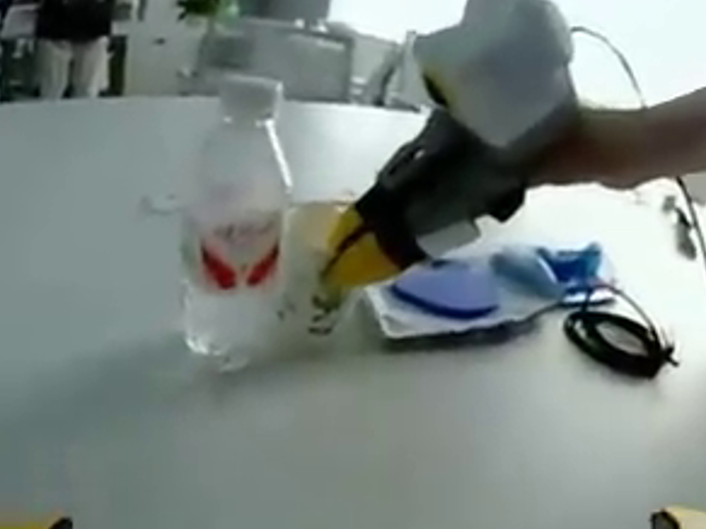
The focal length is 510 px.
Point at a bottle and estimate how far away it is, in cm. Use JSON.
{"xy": [238, 199], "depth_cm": 25.8}
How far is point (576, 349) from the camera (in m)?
0.43
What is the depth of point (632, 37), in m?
2.08
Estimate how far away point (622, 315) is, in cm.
48.8
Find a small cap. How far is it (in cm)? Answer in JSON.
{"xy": [247, 95], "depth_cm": 24.0}
